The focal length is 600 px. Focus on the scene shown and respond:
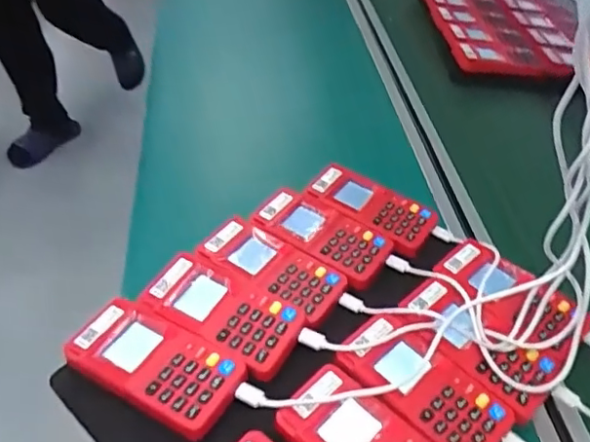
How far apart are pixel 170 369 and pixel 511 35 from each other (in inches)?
26.87

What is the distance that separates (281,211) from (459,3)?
520 mm

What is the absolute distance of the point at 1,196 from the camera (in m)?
1.383

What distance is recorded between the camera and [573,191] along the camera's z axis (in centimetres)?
34.6

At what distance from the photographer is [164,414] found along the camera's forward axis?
0.381 meters

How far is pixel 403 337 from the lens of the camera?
44.3cm

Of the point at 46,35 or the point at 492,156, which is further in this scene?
the point at 46,35

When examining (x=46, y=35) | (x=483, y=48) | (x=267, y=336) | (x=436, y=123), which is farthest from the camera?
(x=46, y=35)

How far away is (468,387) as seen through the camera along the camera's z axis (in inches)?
16.40

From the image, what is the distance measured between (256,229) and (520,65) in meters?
0.493

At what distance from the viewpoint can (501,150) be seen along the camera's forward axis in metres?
0.904

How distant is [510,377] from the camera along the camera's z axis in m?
0.425

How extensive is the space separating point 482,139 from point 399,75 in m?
0.200

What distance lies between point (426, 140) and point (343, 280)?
544mm

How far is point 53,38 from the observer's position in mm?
1338

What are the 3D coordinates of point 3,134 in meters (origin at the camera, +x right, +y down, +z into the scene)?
(-0.725, -0.215, 1.481)

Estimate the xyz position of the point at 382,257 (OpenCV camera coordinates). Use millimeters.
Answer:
(75, 31, 506)

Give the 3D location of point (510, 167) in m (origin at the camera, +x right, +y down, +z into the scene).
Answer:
(0.338, -0.083, 0.932)

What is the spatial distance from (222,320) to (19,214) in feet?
3.772

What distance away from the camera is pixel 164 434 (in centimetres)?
38.5

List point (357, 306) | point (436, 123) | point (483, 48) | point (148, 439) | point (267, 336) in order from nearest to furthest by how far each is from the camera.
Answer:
point (148, 439)
point (267, 336)
point (357, 306)
point (483, 48)
point (436, 123)

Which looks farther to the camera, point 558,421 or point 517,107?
point 517,107

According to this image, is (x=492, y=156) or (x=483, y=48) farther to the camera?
(x=492, y=156)
